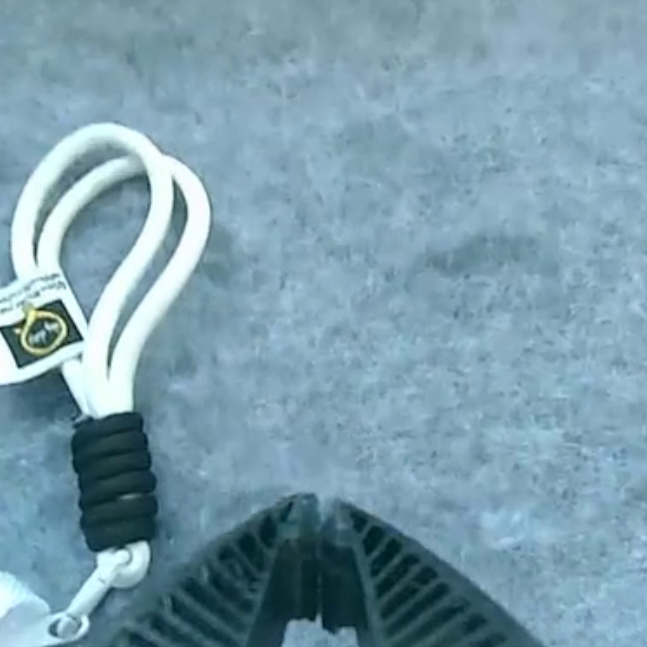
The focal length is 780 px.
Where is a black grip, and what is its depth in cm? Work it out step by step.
Location: (113, 474)
Edges: (107, 416), (123, 547)
Size in the image = √((123 - 107)² + (547 - 416)²) = 132 px
Actual size ≈ 3.0 cm
Depth = focal length × actual size / size in the image = 780 × 3.0 / 132 = 17.7 cm
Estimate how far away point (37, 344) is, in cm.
19.6
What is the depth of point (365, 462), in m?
0.191
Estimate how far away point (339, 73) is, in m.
0.232
